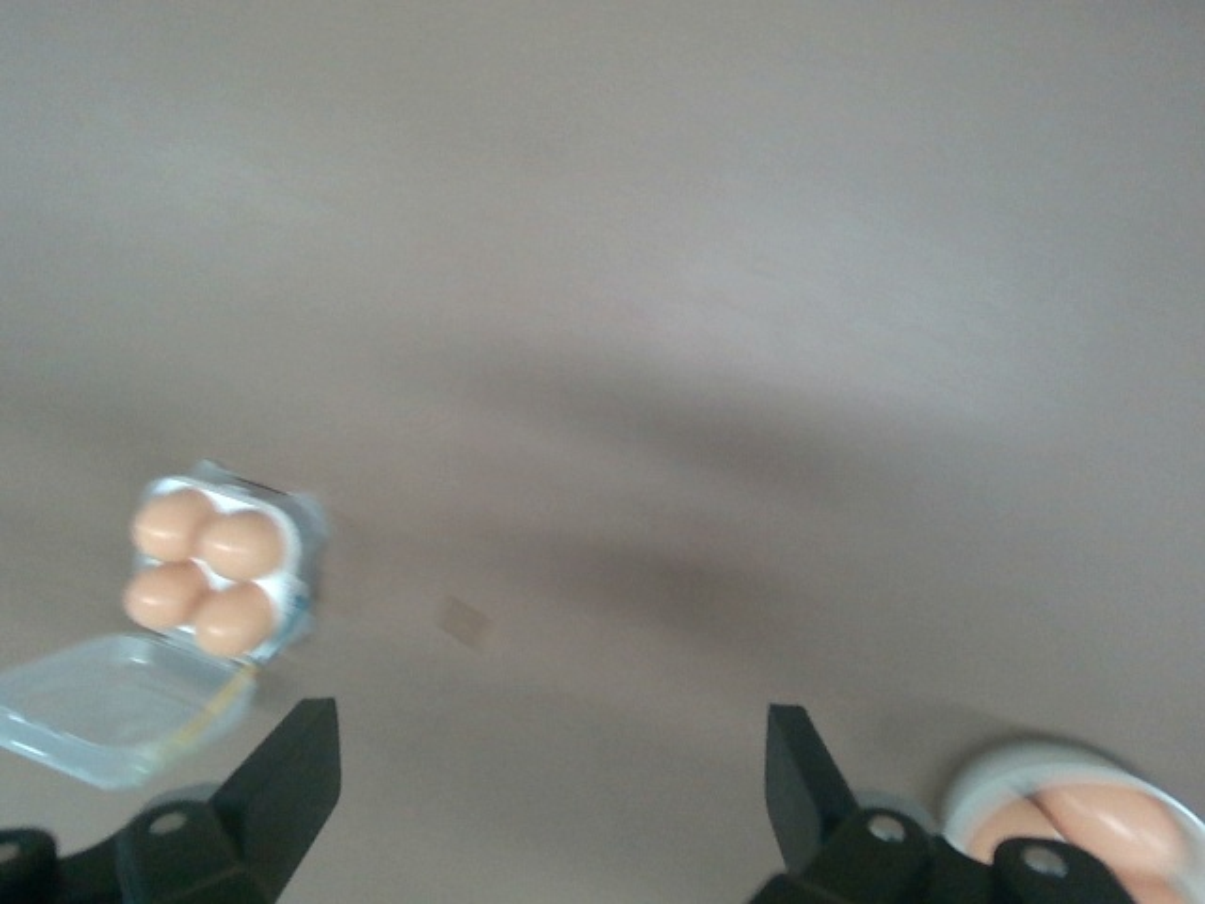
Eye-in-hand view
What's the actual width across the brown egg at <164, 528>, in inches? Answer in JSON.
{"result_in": 1.4}

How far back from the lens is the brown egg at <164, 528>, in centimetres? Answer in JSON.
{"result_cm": 40.6}

